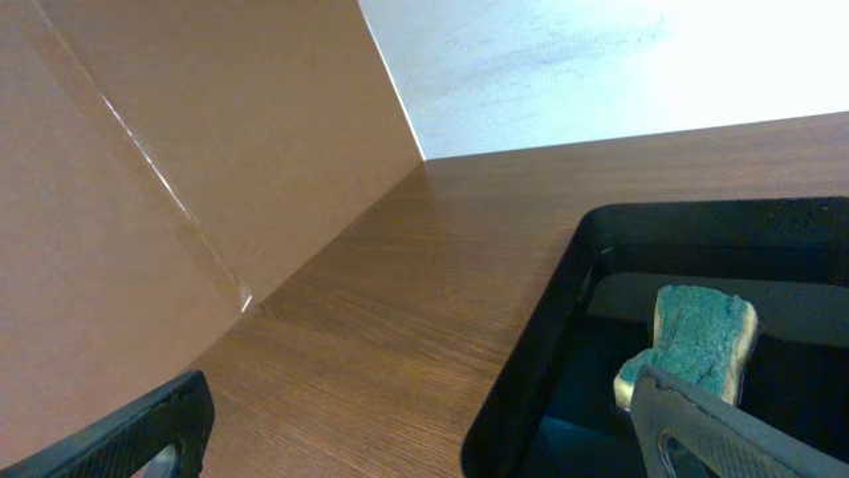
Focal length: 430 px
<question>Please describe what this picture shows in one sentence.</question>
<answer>A gripper's two dark fingers reach over a brown wood-grain surface, with a green and cream sponge-like object lying in a black tray on the right and brown and pale panels behind.</answer>
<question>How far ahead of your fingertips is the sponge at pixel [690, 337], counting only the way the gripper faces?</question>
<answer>Roughly 12.7 centimetres ahead of the tips.</answer>
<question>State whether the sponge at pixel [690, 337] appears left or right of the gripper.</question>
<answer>Confirmed: right.</answer>
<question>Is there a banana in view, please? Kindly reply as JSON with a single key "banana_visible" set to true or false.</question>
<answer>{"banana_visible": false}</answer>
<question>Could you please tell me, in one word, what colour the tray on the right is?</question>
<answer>Black</answer>
